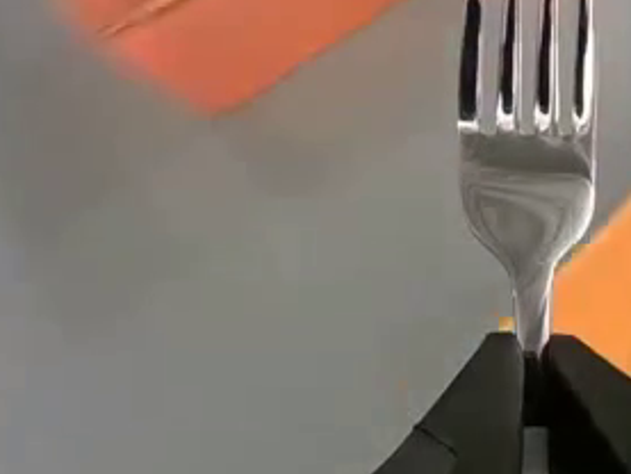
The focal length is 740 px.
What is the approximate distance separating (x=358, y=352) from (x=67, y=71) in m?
0.190

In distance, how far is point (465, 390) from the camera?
0.085 metres

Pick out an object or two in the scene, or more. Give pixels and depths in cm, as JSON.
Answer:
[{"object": "silver-tined fork", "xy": [529, 185], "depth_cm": 11.0}]

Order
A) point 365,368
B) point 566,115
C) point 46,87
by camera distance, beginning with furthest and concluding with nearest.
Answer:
point 46,87 → point 365,368 → point 566,115

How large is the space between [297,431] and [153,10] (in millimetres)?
154

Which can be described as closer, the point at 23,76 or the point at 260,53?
the point at 260,53

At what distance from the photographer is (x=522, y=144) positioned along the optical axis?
0.113 metres

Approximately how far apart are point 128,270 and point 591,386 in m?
0.252

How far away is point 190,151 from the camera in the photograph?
324 mm

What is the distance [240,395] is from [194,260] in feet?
0.188

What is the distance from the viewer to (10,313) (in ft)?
1.067

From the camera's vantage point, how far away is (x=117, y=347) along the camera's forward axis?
304 millimetres

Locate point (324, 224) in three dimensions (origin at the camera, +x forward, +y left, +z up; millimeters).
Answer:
(293, -5, 5)

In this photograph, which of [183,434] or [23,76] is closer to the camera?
[183,434]

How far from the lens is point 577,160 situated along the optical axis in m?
0.110

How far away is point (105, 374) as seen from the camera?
0.989 ft

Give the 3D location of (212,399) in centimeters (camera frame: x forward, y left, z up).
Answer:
(28.4, 3.6, -5.9)

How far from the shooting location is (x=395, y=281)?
0.275 meters
